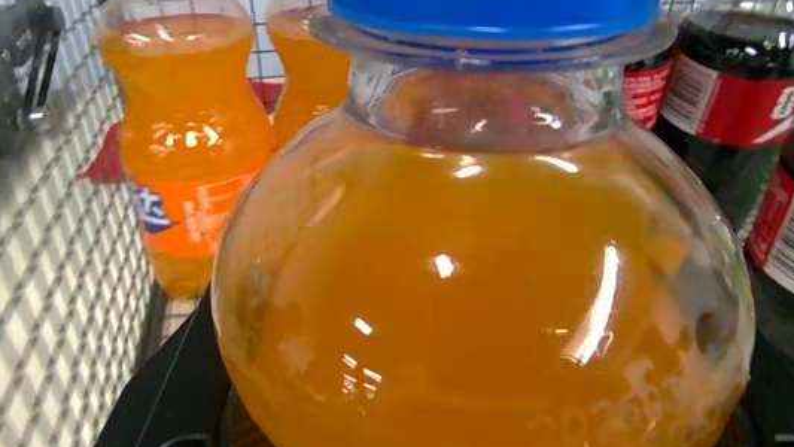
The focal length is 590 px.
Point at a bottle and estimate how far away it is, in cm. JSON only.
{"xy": [195, 139], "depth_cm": 23.5}
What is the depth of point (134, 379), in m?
0.067
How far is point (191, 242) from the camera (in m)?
0.255
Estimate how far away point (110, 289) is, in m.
0.280
